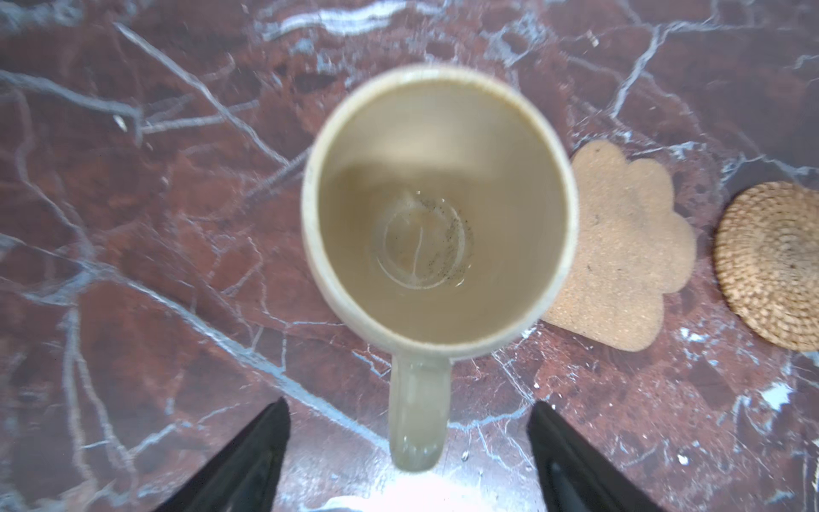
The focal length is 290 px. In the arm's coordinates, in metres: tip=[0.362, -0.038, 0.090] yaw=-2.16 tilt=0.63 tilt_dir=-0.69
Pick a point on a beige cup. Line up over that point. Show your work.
Beige cup: pixel (439, 274)
Spot straight below the gripper: (406, 421)
Offset right in the picture ≈ 0.026 m
Offset up in the picture ≈ 0.052 m
Picture right, in the arm's axes = (cos(yaw), sin(yaw)) = (cos(-2.16), sin(-2.16)) = (-0.556, -0.831)
Picture up, in the arm's axes = (-sin(yaw), cos(yaw)) = (0.831, -0.556)
Move = offset right × picture right + offset up × picture up = 0.026 × (-0.556, -0.831) + 0.052 × (0.831, -0.556) = (0.029, -0.051) m
New position = tip + move = (0.362, -0.038) + (0.029, -0.051) = (0.391, -0.089) m
Length of the move = √(0.029² + (-0.051)²) = 0.059 m
Lined up to begin with (within 0.02 m)? 0.059 ≥ 0.02, so no
